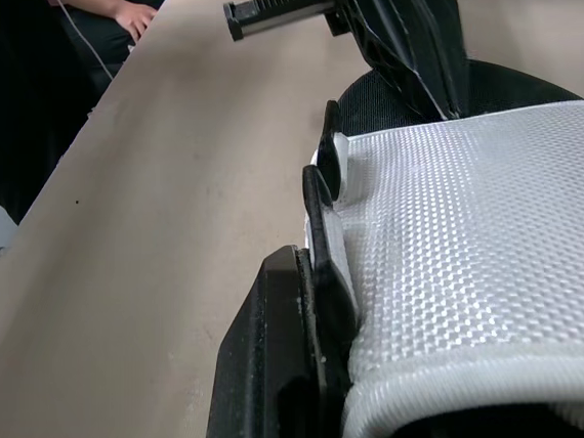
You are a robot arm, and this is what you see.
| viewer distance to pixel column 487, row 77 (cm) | 12.5 |
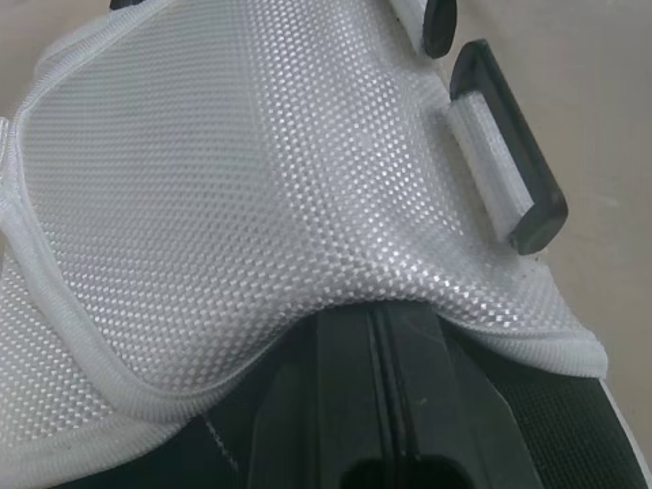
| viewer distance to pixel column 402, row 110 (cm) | 10.0 |
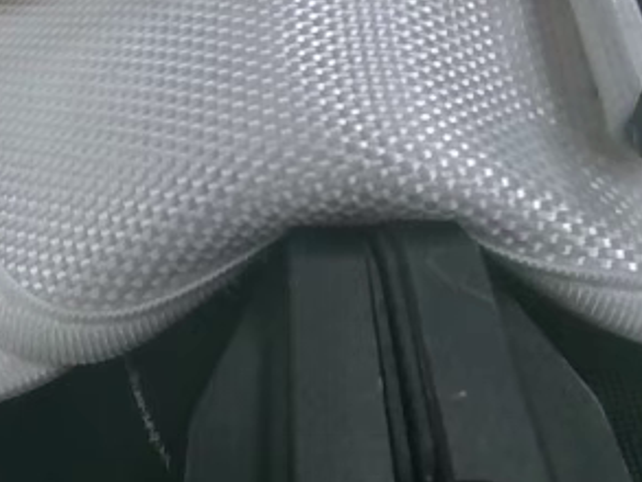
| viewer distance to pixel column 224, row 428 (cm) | 6.3 |
